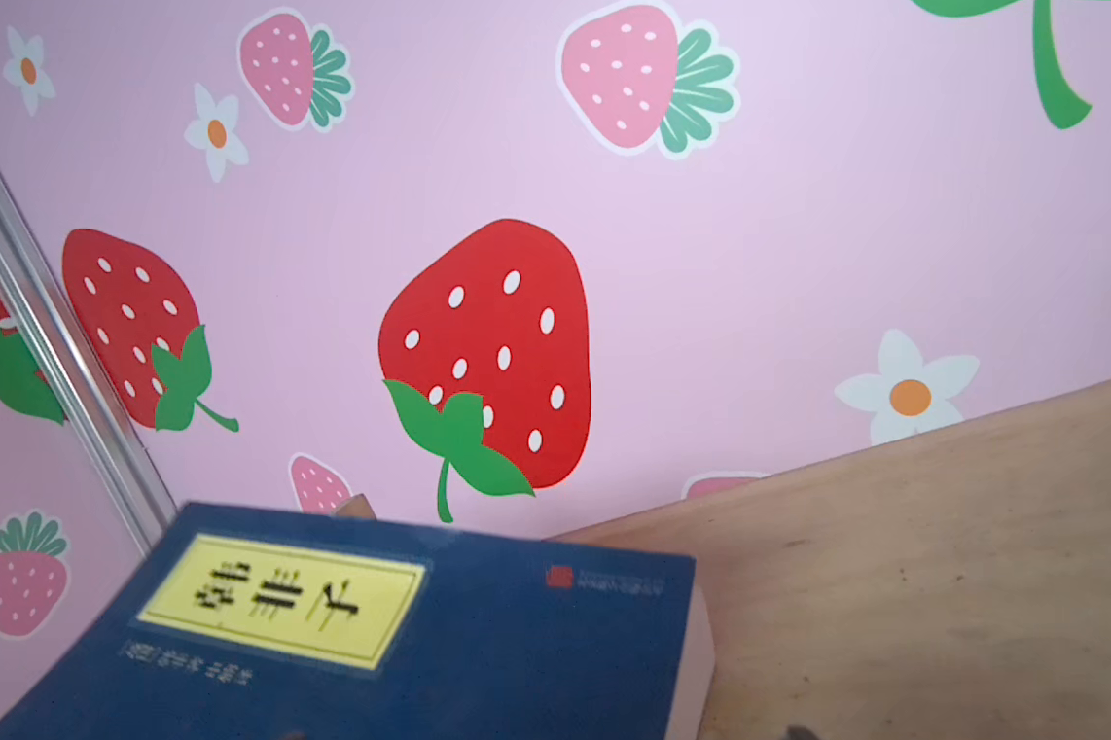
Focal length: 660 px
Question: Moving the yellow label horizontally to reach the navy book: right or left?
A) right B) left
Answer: A) right

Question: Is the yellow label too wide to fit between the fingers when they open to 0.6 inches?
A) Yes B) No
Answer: A) Yes

